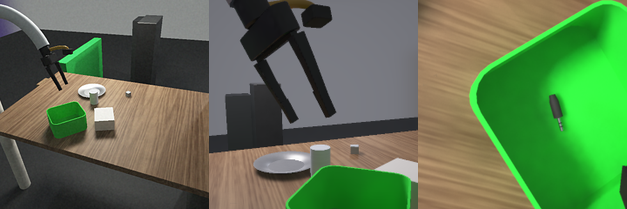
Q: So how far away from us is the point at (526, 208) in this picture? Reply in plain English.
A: Measured from the camera, the point at (526, 208) is 33.0 cm away.
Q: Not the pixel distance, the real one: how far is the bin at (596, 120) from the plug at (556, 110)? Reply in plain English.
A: The bin at (596, 120) and the plug at (556, 110) are 4.7 cm apart.
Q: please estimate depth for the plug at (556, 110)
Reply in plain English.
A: The distance between the lens and the plug at (556, 110) is 32.1 cm.
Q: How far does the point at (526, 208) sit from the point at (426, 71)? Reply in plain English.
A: The point at (426, 71) and the point at (526, 208) are 16.1 cm apart.
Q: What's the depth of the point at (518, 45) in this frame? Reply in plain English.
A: The estimated depth of the point at (518, 45) from the camera is 32.7 cm.
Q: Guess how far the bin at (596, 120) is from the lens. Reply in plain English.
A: The distance between the lens and the bin at (596, 120) is 33.8 cm.
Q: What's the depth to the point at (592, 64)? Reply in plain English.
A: From the lens, the point at (592, 64) is about 33.7 cm away.
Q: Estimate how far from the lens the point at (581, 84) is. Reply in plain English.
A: The distance from the camera to the point at (581, 84) is 33.5 cm.
